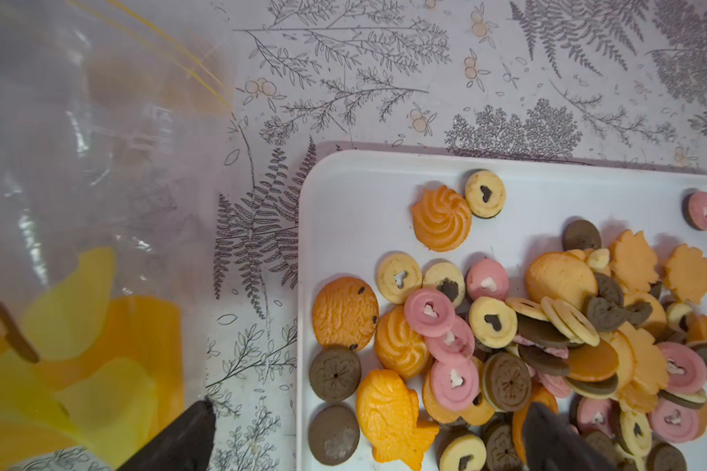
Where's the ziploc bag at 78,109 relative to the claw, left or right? Left.
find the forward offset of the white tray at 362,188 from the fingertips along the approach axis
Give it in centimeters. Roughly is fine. 13 centimeters.
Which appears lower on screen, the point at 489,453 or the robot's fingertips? The point at 489,453 is lower in the shot.
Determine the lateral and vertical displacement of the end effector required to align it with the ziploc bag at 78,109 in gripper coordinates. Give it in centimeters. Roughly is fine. You'd move 17 centimeters left and 7 centimeters up.
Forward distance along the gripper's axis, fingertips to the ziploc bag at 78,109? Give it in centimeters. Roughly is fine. 13 centimeters.
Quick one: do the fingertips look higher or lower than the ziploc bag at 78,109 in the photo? The fingertips are lower in the photo.
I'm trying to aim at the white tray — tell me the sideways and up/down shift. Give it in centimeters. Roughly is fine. 1 centimeter to the left / 2 centimeters up.
